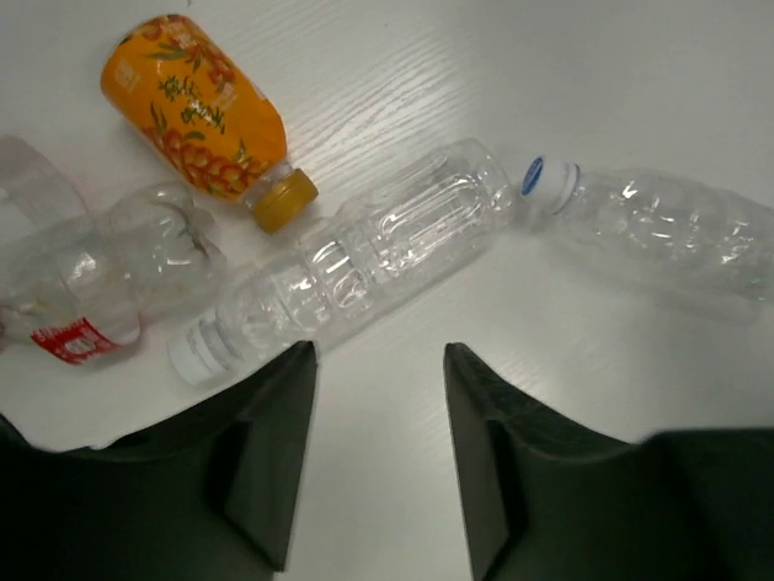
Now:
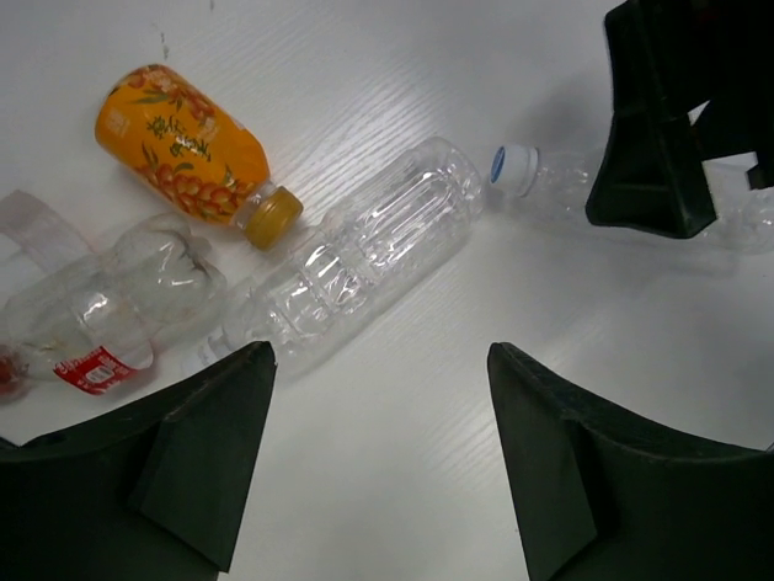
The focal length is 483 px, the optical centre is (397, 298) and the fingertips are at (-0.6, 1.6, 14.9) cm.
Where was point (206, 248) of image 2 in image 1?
[208, 223]
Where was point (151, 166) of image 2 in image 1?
[159, 130]
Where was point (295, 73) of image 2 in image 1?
[328, 42]
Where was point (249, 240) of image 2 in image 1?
[255, 221]
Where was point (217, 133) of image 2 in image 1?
[234, 102]
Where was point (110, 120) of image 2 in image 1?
[118, 71]
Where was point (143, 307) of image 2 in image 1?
[134, 280]
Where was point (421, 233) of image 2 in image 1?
[441, 242]
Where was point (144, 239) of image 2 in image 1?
[143, 209]
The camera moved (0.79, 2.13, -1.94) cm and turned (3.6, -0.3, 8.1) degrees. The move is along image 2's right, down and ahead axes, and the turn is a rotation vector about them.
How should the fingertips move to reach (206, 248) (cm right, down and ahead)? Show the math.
Match in image 1: (208, 223)
Lens distortion: small
Without the rotation = (208, 223) rotated by (-3.6, 0.3, -8.1) degrees = (206, 281)
Shift in y = 281 - 248 = 33 px
Pixels from centre = 281 - 298 = -17 px
Depth = (focal length * move down - pixels from centre * move ahead) / shift = (483 * 2.13 - (-17) * (-1.94)) / 33 = (1028.79 - 32.98) / 33 = 995.81 / 33 = 30.2 cm
Right of the camera = (x - centre x) * depth / focal length = (206 - 397) * 30.2 / 483 = -11.9 cm
Down from the camera = (y - centre y) * depth / focal length = (248 - 298) * 30.2 / 483 = -3.1 cm
From the fingertips = (right, down, depth) - fingertips = (-11.9, -3.1, 30.2) - (-0.6, 1.6, 14.9) = (-11.3, -4.7, 15.3) cm
Between the fingers? no
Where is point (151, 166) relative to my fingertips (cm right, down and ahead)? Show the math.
Match in image 1: (159, 130)
Lens distortion: small
Without the rotation = (159, 130) rotated by (-3.6, 0.3, -8.1) degrees = (147, 198)
Shift in y = 198 - 166 = 32 px
Pixels from centre = 198 - 298 = -100 px
Depth = (focal length * move down - pixels from centre * move ahead) / shift = (483 * 2.13 - (-100) * (-1.94)) / 32 = (1028.79 - 194) / 32 = 834.79 / 32 = 26.1 cm
Right of the camera = (x - centre x) * depth / focal length = (151 - 397) * 26.1 / 483 = -13.3 cm
Down from the camera = (y - centre y) * depth / focal length = (166 - 298) * 26.1 / 483 = -7.1 cm
From the fingertips = (right, down, depth) - fingertips = (-13.3, -7.1, 26.1) - (-0.6, 1.6, 14.9) = (-12.7, -8.7, 11.2) cm
Between the fingers? no
